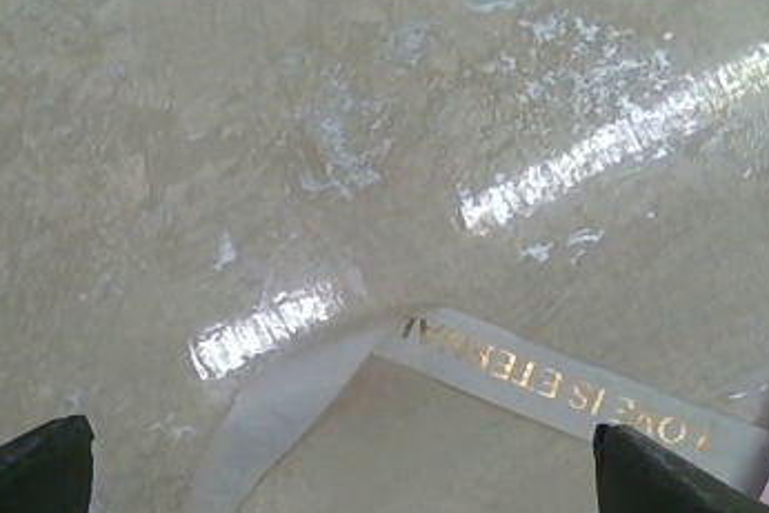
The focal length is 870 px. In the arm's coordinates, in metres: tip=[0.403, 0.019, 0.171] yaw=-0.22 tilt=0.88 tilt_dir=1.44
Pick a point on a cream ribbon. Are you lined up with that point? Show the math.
Cream ribbon: pixel (470, 356)
Spot straight below the gripper: (401, 384)
Offset right in the image ≈ 0.024 m
Offset up in the image ≈ 0.009 m
Image right, in the arm's axes = (cos(yaw), sin(yaw)) = (cos(-0.22), sin(-0.22)) = (0.976, -0.218)
Image up, in the arm's axes = (-sin(yaw), cos(yaw)) = (0.218, 0.976)
Move = offset right × image right + offset up × image up = 0.024 × (0.976, -0.218) + 0.009 × (0.218, 0.976) = (0.025, 0.004) m
Goal = tip + move = (0.403, 0.019) + (0.025, 0.004) = (0.428, 0.023) m
Length of the move = √(0.025² + 0.004²) = 0.025 m
Lined up (within 0.02 m)? 0.025 ≥ 0.02, so no
